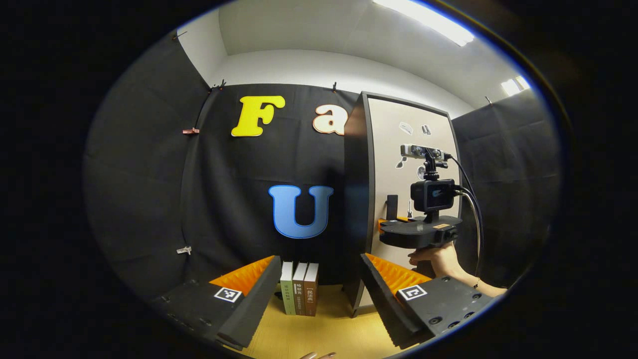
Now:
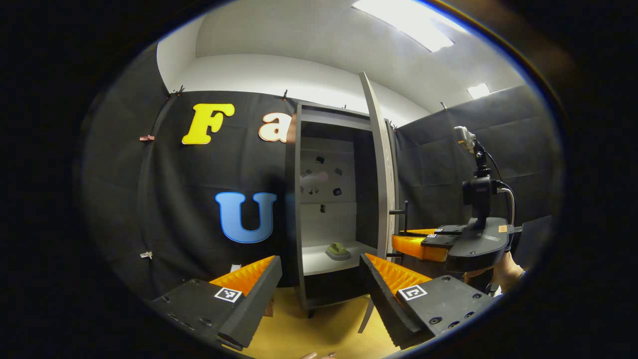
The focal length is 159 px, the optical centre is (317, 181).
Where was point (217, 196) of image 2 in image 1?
[271, 189]
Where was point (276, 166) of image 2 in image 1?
[333, 159]
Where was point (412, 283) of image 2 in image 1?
on the gripper
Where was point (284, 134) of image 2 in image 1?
[341, 126]
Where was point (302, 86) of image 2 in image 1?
[348, 79]
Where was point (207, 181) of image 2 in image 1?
[259, 173]
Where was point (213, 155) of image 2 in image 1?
[265, 147]
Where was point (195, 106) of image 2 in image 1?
[242, 99]
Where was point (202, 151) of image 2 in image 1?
[253, 143]
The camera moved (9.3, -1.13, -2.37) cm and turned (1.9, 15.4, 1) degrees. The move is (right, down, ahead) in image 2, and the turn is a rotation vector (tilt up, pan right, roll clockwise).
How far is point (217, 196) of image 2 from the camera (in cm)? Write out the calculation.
Same point in image 1: (271, 189)
Lens distortion: too large to triangulate
Depth by eye ≈ 73.7 cm
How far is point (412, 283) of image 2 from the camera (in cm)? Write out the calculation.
Same point in image 1: it moves with the camera, so can't triangulate
Depth by eye ≈ 7.3 cm
